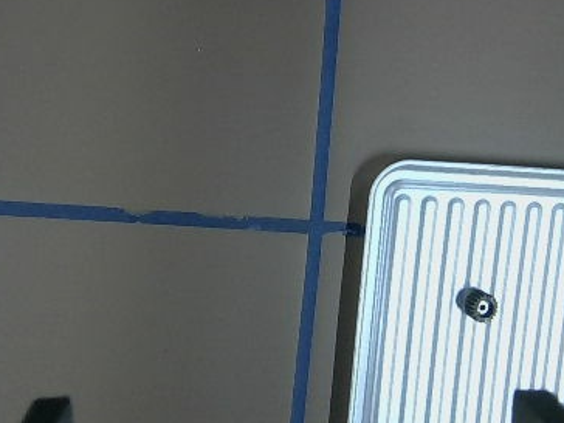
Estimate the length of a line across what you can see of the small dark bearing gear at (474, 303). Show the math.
Actual size ≈ 2.9 cm
Endpoints: (457, 294), (494, 313)
Apparent size = √((494 - 457)² + (313 - 294)²) = 42 px
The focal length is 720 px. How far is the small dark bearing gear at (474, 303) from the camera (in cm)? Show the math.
Distance = focal length × actual size / apparent size = 720 × 2.9 / 42 = 49.7 cm
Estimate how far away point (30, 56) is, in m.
0.466
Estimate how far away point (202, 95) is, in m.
0.484
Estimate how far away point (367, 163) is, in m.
0.506
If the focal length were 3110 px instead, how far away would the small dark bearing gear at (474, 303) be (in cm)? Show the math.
Distance = focal length × actual size / apparent size = 3110 × 2.9 / 42 = 214.7 cm
